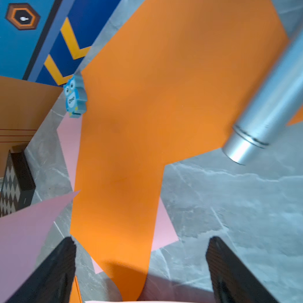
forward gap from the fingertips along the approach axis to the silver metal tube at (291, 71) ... 8.1 cm
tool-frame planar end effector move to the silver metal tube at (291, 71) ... right by 10.5 cm; up by 6.4 cm
